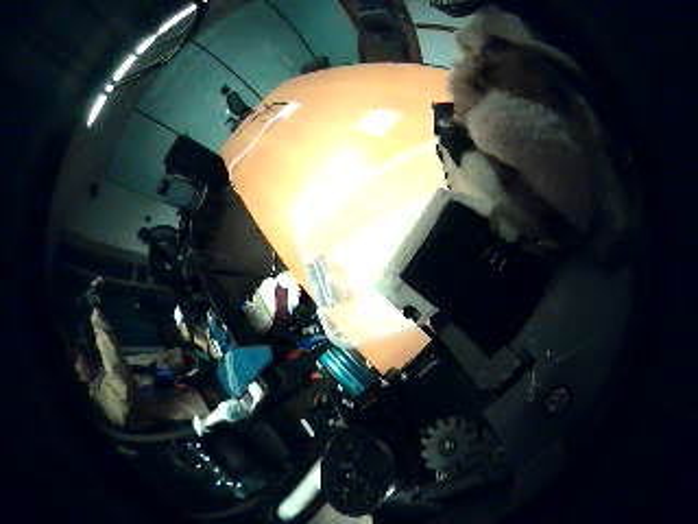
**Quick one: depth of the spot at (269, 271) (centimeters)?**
178.2

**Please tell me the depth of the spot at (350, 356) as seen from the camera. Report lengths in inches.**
19.2

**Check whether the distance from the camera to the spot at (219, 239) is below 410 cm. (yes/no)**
Yes.

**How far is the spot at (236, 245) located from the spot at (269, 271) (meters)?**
0.876

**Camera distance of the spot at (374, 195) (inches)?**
14.7

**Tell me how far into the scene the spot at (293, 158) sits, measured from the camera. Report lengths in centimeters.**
72.4

